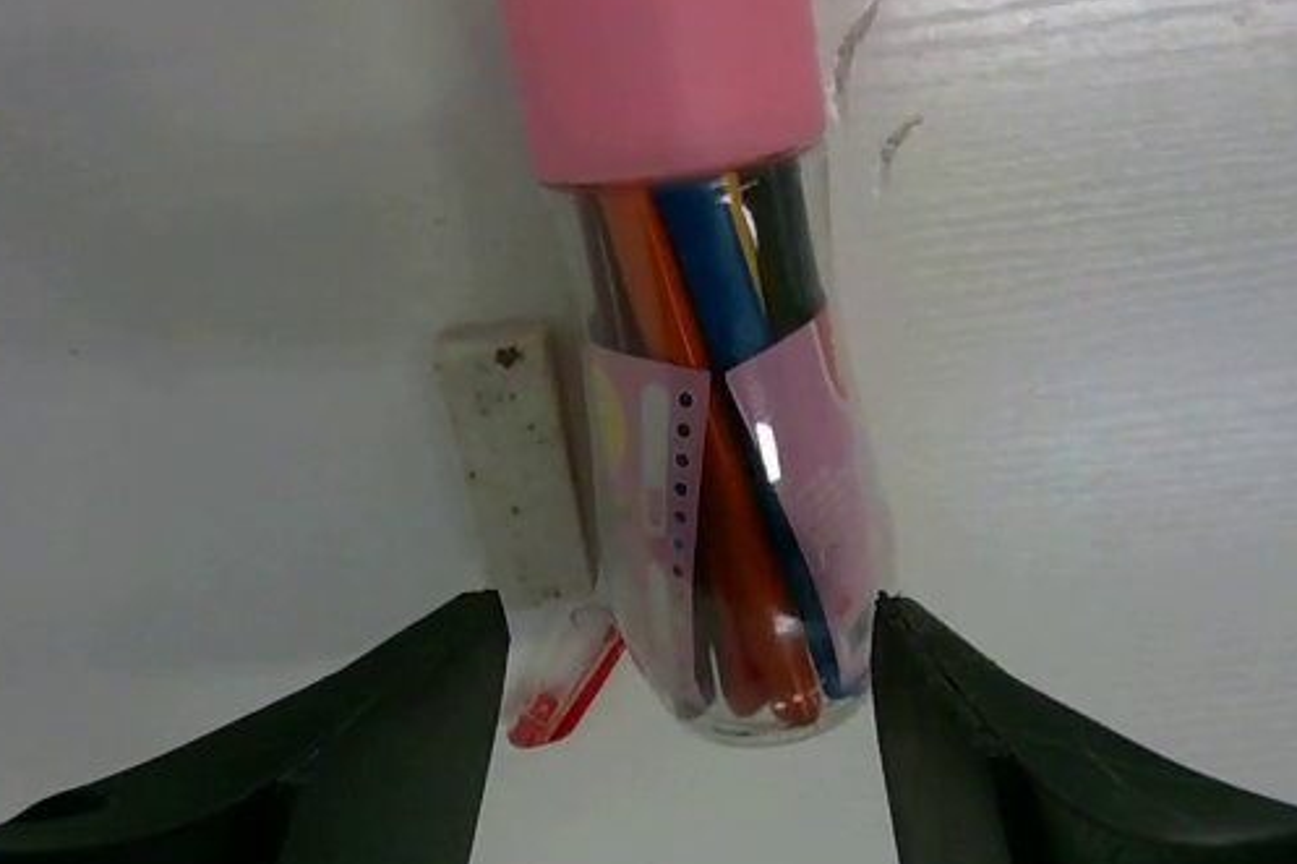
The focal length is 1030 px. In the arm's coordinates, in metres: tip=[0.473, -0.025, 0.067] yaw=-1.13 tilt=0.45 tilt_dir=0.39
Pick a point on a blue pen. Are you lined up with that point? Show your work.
Blue pen: at (695, 210)
Where the gripper would land: (679, 575)
Error right in the picture: about 0.004 m
Error up in the picture: about 0.056 m
Picture right, in the arm's axes = (cos(yaw), sin(yaw)) = (cos(-1.13), sin(-1.13)) = (0.427, -0.904)
Picture up, in the arm's axes = (-sin(yaw), cos(yaw)) = (0.904, 0.427)
Move = error right * picture right + error up * picture up = 0.004 * (0.427, -0.904) + 0.056 * (0.904, 0.427) = (0.052, 0.020) m
Goal = tip + move = (0.473, -0.025) + (0.052, 0.020) = (0.525, -0.005) m
Distance to move = sqrt(0.052^2 + 0.020^2) = 0.056 m
Lined up (within 0.02 m)? 0.056 >= 0.02, so no
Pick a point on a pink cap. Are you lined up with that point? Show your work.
Pink cap: at (658, 16)
Where the gripper would land: (679, 575)
Error right in the picture: about 0.000 m
Error up in the picture: about 0.080 m
Picture right, in the arm's axes = (cos(yaw), sin(yaw)) = (cos(-1.13), sin(-1.13)) = (0.427, -0.904)
Picture up, in the arm's axes = (-sin(yaw), cos(yaw)) = (0.904, 0.427)
Move = error right * picture right + error up * picture up = 0.000 * (0.427, -0.904) + 0.080 * (0.904, 0.427) = (0.072, 0.034) m
Goal = tip + move = (0.473, -0.025) + (0.072, 0.034) = (0.545, 0.009) m
Distance to move = sqrt(0.072^2 + 0.034^2) = 0.080 m
Lined up (within 0.02 m)? 0.080 >= 0.02, so no
